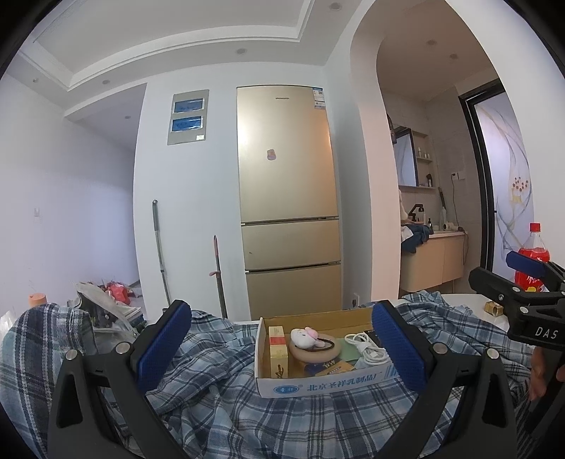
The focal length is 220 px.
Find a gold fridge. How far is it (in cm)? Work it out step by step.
Position in the image: (287, 177)
Opposite edges: (240, 203), (336, 197)
Size in pixels = sqrt((336 - 240)^2 + (203 - 197)^2) = 96 px
Actual size ≈ 51.7 cm
Distance from the camera = focal length * actual size / size in pixels = 220 * 51.7 / 96 = 118.5 cm
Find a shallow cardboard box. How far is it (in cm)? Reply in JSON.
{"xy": [336, 324], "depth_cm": 40.9}
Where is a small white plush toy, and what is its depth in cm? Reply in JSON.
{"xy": [304, 338], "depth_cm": 28.0}
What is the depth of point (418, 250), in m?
1.310
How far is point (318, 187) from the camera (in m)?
1.139
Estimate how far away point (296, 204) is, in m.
1.127
